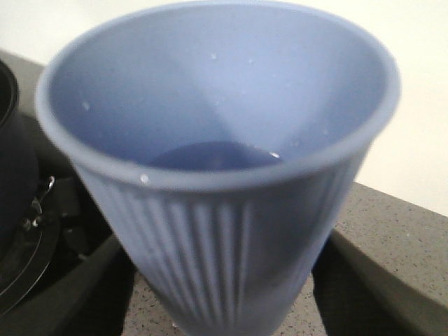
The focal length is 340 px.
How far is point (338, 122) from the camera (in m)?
0.099
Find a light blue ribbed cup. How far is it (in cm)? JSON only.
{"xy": [290, 80], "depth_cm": 11.4}
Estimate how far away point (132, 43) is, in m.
0.103
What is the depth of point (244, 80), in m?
0.121
